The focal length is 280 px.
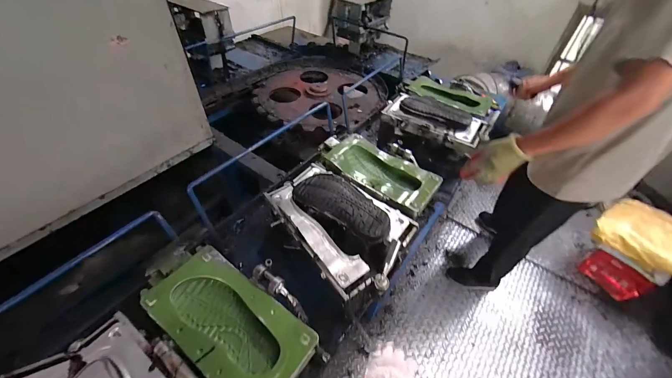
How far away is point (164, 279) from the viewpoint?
1.957ft

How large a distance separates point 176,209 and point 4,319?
614 millimetres

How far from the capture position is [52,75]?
735 millimetres

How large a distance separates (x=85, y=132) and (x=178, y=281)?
2.016 feet

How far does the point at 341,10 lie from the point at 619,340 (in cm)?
213.2

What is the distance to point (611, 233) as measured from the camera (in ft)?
4.36

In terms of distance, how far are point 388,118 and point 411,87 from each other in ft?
0.82

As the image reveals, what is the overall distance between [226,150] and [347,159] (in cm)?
70.0

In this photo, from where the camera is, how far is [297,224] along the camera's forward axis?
0.71 meters

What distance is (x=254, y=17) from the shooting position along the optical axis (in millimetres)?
2229

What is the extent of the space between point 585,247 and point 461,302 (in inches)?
35.98

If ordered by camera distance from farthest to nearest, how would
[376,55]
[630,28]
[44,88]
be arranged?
[376,55] > [44,88] > [630,28]

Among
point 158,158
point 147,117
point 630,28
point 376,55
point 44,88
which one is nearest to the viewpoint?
point 630,28

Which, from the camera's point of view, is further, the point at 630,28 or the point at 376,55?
the point at 376,55

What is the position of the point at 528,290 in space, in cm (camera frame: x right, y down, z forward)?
(96.6, 50.8, 141.8)

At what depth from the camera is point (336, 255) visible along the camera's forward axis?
0.67 meters

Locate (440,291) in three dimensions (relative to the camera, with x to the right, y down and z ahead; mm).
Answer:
(522, 512, 1412)

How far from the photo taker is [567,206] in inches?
37.80

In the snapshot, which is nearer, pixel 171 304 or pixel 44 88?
pixel 171 304

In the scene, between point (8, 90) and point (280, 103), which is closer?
point (8, 90)

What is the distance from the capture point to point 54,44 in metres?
0.73

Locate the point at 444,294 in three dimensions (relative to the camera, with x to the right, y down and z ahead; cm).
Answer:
(53.8, 52.4, 140.0)

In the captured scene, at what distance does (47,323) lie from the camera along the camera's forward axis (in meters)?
1.11
